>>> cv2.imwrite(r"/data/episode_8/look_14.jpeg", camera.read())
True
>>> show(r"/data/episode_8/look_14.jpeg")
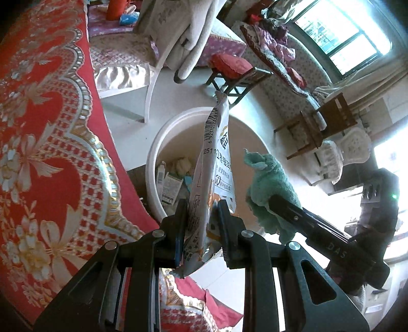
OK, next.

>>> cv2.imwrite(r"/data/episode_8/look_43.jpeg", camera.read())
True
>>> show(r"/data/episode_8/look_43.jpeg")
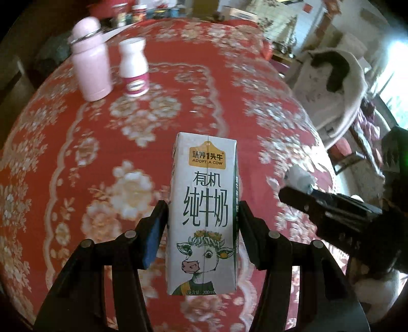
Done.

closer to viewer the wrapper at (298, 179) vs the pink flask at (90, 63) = the wrapper
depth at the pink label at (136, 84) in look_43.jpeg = 23 cm
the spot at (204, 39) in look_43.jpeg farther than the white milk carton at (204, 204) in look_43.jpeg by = 37 cm
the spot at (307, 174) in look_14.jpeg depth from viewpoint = 171 cm
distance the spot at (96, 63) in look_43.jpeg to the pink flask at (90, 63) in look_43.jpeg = 1 cm
